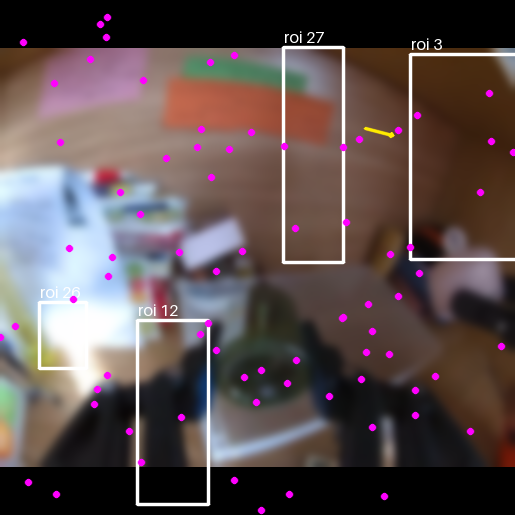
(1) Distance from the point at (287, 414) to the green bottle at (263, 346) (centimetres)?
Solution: ~16.4 cm
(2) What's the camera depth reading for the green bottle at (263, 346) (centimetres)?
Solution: ~8.3 cm
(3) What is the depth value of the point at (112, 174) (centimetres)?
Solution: ~21.4 cm
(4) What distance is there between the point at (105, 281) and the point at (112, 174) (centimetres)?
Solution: ~12.9 cm
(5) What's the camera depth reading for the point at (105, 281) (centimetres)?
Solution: ~17.0 cm
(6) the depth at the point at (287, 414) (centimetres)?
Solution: ~18.9 cm
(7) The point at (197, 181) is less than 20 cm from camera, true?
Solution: No
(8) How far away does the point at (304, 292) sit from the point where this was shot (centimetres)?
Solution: ~27.6 cm
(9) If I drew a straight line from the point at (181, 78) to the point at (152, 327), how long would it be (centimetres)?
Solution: ~28.3 cm
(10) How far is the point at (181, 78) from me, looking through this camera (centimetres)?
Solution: ~18.9 cm
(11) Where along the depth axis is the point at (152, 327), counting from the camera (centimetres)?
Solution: ~23.2 cm
